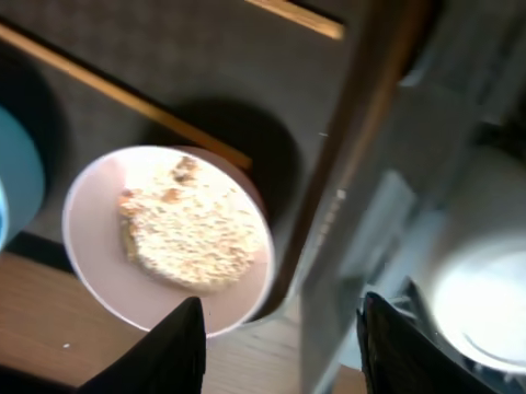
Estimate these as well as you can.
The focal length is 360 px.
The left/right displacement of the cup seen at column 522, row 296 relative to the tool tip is 0.086 meters right.
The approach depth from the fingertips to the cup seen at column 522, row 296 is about 0.027 meters.
